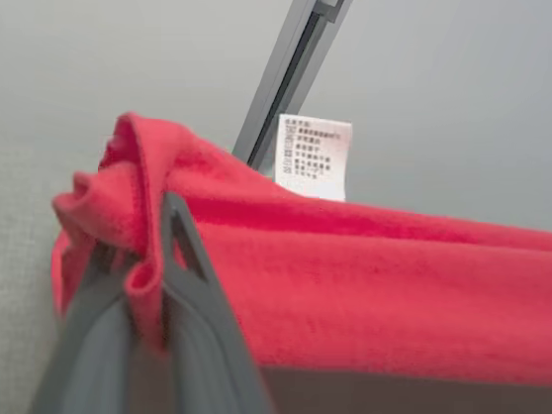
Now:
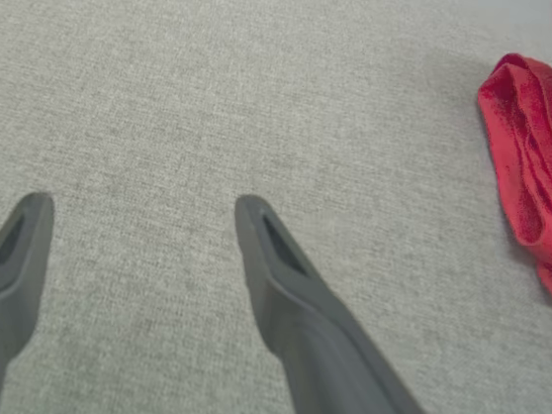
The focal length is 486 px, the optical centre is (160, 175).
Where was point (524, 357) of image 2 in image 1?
out of view
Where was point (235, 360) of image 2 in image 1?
out of view
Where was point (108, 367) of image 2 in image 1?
out of view
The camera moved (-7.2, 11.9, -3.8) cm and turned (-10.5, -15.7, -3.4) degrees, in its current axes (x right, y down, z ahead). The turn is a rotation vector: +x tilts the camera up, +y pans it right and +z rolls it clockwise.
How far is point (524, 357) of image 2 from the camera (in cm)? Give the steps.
In image 1: out of view, so can't triangulate
Estimated depth: about 14.6 cm
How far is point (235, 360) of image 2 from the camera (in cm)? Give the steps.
In image 1: out of view, so can't triangulate
Estimated depth: about 13.6 cm
